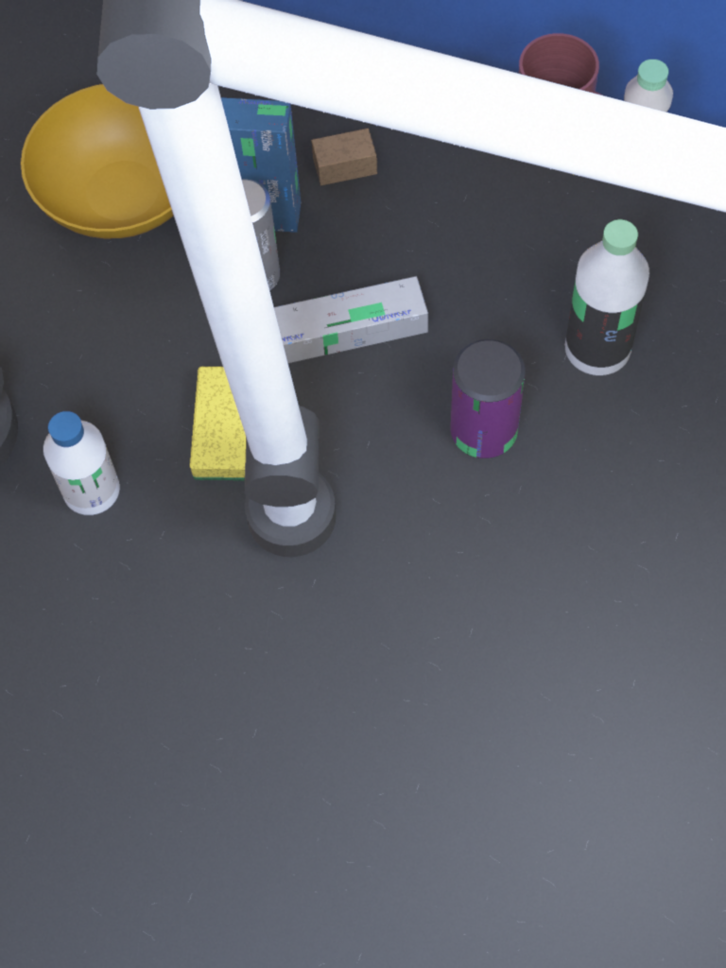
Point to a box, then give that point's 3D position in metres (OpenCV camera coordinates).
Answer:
[352,319], at (-0.011, -0.163, 1.581)

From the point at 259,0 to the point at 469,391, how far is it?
31.29 inches

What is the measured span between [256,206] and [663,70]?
17.47 inches

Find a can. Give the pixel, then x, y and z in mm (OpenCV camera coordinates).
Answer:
[486, 398], at (112, -78, 1443)

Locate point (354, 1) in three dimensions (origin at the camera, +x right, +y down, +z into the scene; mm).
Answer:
(-11, -588, 1942)

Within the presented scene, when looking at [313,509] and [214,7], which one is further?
[313,509]

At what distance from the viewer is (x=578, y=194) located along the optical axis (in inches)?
66.34

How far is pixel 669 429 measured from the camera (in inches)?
61.39

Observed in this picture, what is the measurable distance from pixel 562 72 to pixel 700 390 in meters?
0.39

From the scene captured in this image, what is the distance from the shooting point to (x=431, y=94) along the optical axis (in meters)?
0.93

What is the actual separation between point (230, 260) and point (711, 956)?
715mm

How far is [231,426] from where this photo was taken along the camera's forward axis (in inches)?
60.75

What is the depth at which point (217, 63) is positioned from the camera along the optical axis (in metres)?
0.91

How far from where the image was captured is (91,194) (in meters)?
1.70

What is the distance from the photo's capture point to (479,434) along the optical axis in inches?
59.17

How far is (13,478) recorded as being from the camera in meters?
1.56

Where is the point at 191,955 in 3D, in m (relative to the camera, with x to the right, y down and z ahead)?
(-0.146, 0.400, 1.353)

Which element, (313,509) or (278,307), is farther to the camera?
(278,307)

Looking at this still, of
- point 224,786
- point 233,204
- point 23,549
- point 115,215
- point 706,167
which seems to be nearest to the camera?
point 706,167
